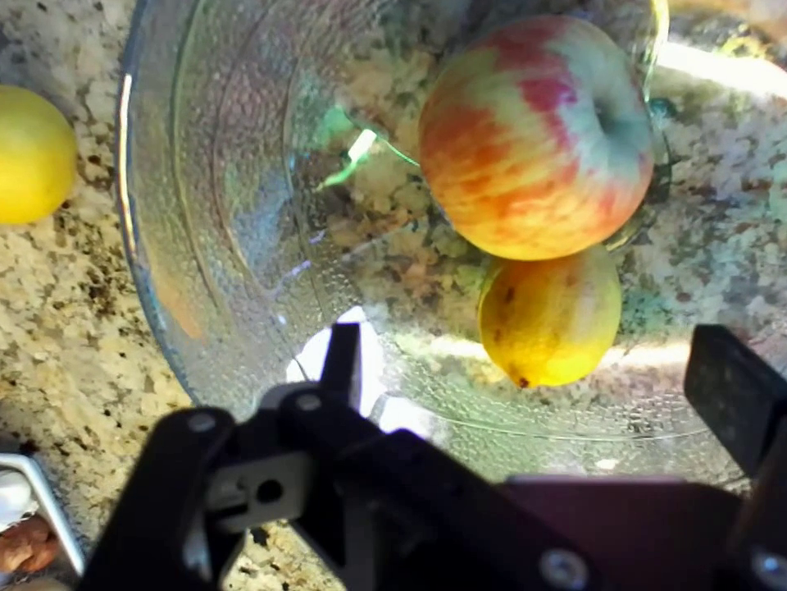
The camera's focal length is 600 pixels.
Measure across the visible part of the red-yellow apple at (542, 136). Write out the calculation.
Actual size ≈ 7.8 cm
Opposite edges: (424, 174), (644, 105)
Size in the image = √((644 − 424)² + (174 − 105)²) = 231 px
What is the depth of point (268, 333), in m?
0.247
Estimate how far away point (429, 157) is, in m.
0.201
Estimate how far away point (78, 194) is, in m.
0.307
